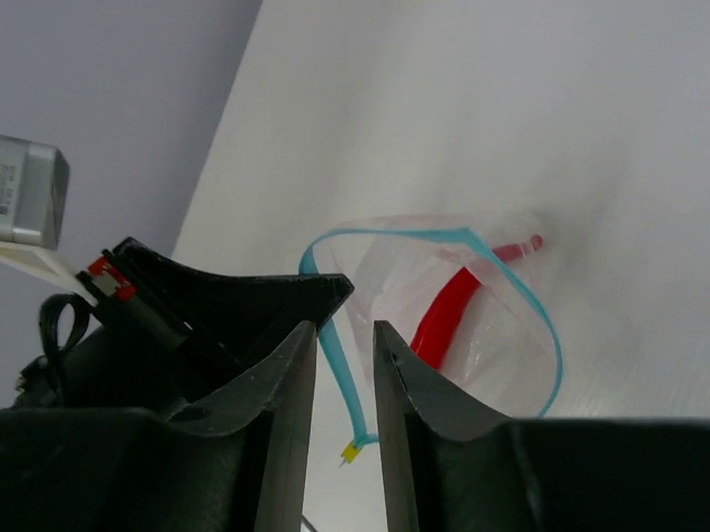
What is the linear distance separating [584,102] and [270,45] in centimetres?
43.6

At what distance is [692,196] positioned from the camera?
0.917ft

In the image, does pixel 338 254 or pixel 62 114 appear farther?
pixel 62 114

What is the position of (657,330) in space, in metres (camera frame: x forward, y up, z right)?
(0.280, -0.040, 0.197)

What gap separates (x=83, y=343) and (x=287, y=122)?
1.384 feet

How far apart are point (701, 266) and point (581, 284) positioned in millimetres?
70

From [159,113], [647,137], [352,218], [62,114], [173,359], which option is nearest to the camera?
[173,359]

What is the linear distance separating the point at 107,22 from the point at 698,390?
2.470 feet

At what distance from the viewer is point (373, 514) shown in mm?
390

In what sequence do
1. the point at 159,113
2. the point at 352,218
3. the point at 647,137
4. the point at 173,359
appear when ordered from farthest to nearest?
the point at 159,113, the point at 352,218, the point at 647,137, the point at 173,359

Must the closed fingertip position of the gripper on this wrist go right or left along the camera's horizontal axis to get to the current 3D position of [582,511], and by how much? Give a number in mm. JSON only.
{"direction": "right", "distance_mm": 20}

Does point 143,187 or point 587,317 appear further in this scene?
point 143,187

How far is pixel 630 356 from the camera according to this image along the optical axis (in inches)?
11.31

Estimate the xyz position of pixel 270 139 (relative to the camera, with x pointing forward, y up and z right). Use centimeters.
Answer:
(56.5, 17.0, -11.0)

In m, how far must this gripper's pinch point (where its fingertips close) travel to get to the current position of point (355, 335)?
0.284

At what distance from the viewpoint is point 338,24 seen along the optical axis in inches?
20.33

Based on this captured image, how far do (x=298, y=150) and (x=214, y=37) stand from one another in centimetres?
31.8

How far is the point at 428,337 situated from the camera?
364mm

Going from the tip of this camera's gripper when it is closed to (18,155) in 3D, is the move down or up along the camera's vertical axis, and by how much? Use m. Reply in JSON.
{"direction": "up", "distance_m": 0.065}

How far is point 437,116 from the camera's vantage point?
1.346ft

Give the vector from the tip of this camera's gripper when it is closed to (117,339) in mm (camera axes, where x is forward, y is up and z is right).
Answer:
(28, -9, -94)

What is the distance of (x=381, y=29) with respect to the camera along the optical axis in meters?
0.473

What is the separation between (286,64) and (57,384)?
1.651 ft

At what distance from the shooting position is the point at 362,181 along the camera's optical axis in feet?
1.496

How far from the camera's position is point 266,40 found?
605mm

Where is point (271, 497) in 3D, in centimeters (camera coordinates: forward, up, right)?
(6.6, -3.5, -1.3)
